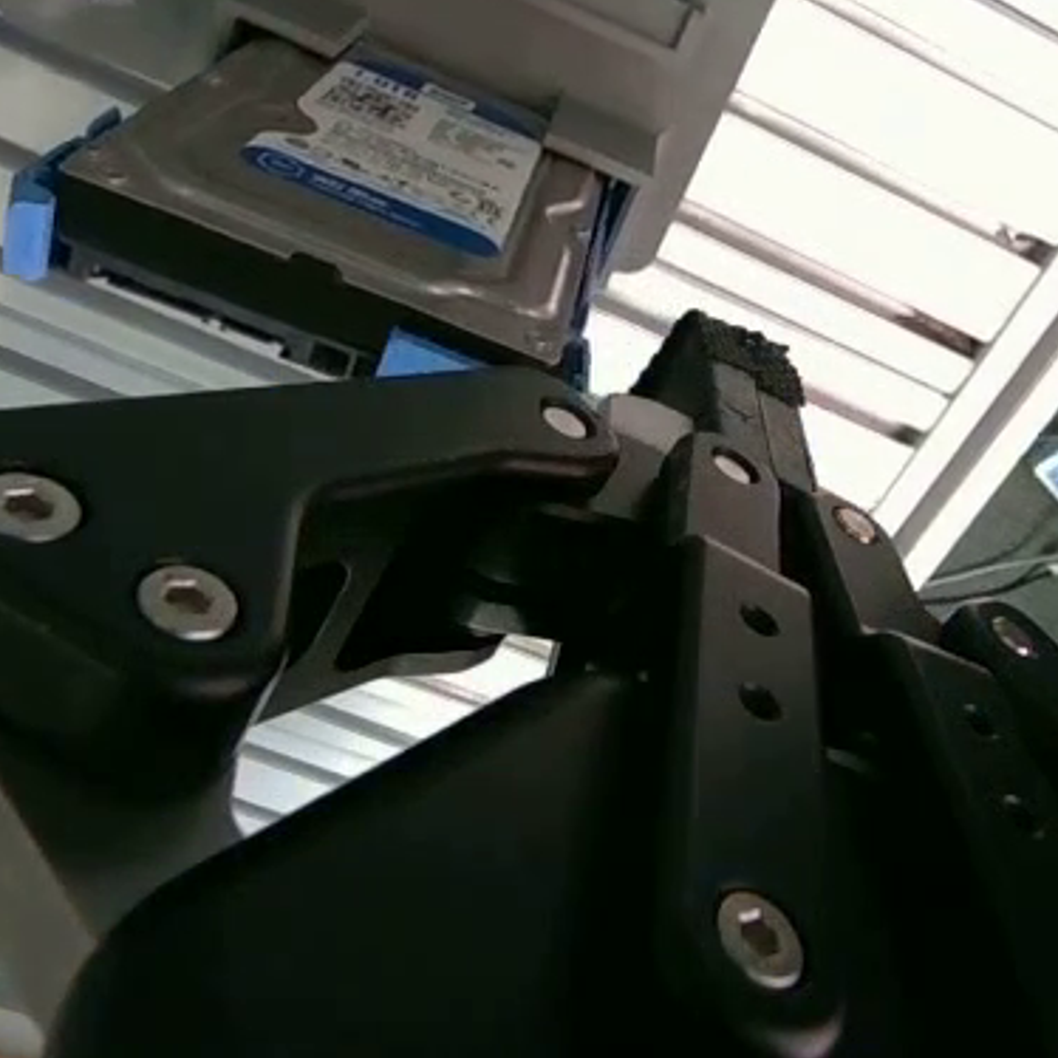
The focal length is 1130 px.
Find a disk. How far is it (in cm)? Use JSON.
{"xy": [386, 173], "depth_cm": 26.1}
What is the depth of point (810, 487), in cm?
13.4
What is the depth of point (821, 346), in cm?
39.5
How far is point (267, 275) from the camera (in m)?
0.217
